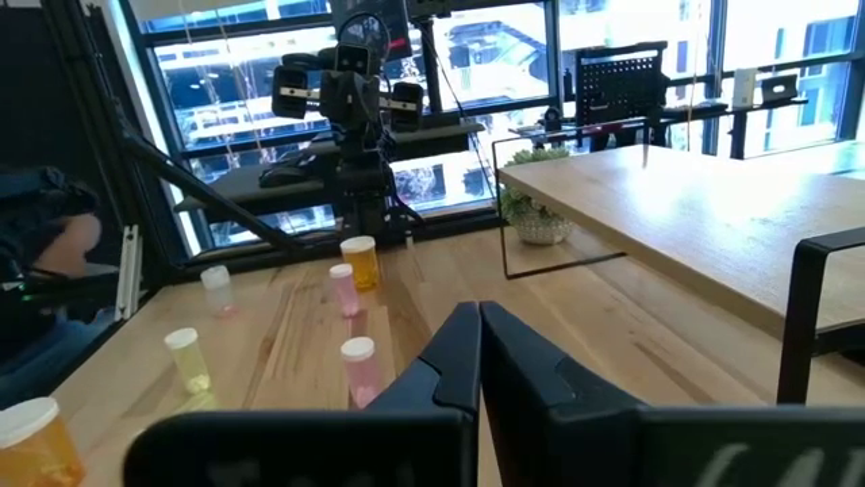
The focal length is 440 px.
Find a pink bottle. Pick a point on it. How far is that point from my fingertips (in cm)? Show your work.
Where the fingertips would meet: pixel (483, 319), depth ≈ 10.9 cm
Pink bottle: pixel (341, 271), depth ≈ 51.9 cm
Ahead = object depth - fingertip depth = 51.9 - 10.9 = 41.0 cm
Right of the fingertips ≈ -12.9 cm
Down from the fingertips ≈ 1.3 cm
Total distance = sqrt(ahead^2 + right^2 + down^2) = sqrt(41.0^2 + (-12.9)^2 + 1.3^2) = 43.0 cm
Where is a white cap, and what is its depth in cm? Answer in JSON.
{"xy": [29, 417], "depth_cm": 31.0}
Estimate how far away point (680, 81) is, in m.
2.937
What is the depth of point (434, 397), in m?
0.061
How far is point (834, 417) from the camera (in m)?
0.035
